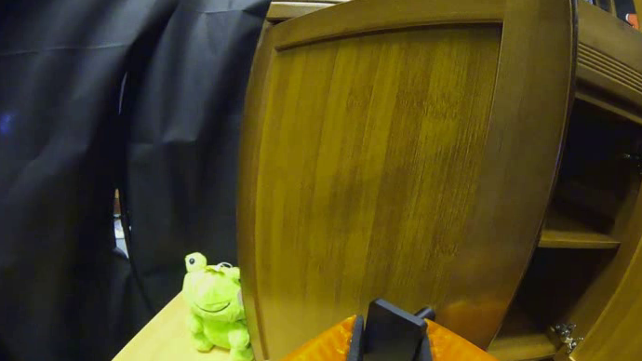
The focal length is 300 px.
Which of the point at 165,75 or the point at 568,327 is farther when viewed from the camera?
the point at 165,75

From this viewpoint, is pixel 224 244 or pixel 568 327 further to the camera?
pixel 224 244

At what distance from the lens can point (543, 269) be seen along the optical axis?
0.452 metres

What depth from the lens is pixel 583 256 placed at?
0.336m

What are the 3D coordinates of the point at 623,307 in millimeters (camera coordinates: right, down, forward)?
(399, 207, 209)

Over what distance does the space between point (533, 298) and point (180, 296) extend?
0.806 meters

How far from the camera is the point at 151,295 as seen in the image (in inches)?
25.31

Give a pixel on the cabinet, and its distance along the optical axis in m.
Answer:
[615,61], 0.185 m

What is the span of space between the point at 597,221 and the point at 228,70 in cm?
80.3

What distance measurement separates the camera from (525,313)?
0.462 meters

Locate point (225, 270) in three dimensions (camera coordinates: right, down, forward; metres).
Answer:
(-0.172, 0.172, 0.480)

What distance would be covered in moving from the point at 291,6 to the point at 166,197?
0.551m

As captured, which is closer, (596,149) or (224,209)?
(596,149)

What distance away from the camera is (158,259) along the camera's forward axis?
2.103 ft

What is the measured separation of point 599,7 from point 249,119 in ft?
1.426

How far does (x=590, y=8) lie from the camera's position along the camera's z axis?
0.178 meters

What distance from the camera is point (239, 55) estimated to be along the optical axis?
0.613 metres

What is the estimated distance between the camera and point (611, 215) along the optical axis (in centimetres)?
28.2
